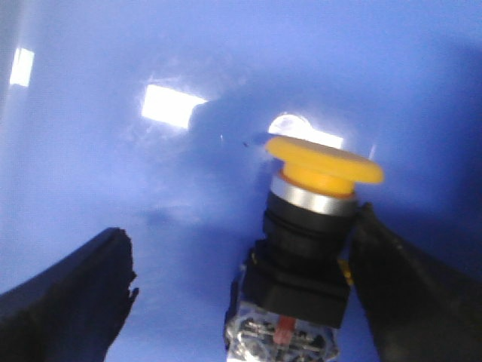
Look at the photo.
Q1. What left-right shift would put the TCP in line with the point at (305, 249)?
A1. Right: 2.0 cm

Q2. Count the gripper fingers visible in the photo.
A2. There are two gripper fingers visible.

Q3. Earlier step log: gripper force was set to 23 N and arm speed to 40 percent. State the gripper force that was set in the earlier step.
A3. 23 N

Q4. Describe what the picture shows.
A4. A black object with a yellow-orange round top and a silver band sits between two dark gripper fingers over a shiny blue surface.

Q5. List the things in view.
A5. yellow-topped black object, two dark gripper fingers, blue surface

